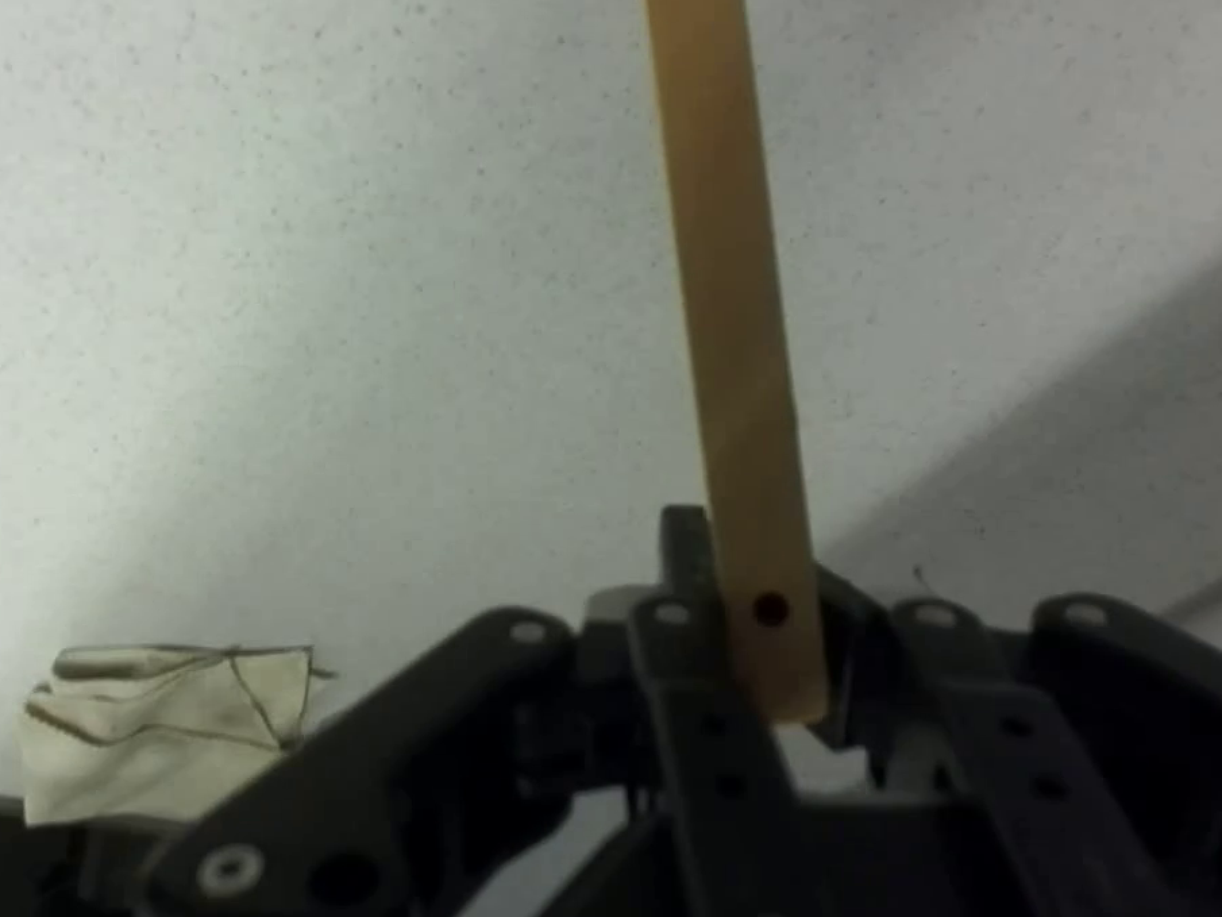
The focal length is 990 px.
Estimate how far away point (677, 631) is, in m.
0.123
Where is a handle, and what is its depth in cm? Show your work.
Pixel: (729, 268)
Endpoints: (687, 345), (786, 333)
Apparent span = sqrt((786 - 687)^2 + (345 - 333)^2) = 100 px
Actual span ≈ 1.2 cm
Distance from the camera = focal length * actual span / apparent span = 990 * 1.2 / 100 = 11.9 cm
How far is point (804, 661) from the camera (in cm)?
12.9
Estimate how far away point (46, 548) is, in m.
0.470
